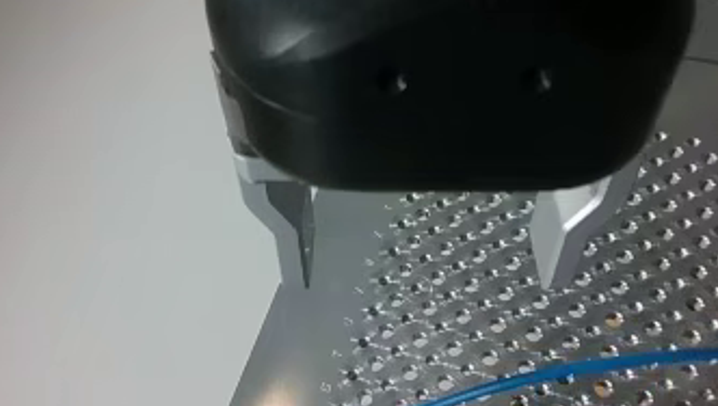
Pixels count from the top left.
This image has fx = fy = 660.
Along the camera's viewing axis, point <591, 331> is 14.1 inches out.
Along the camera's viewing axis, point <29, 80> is 20.9 inches out.
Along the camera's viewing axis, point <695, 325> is 13.8 inches out.
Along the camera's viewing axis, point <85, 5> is 22.6 inches out.
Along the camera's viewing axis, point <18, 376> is 15.4 inches out.
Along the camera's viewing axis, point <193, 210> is 17.3 inches out.
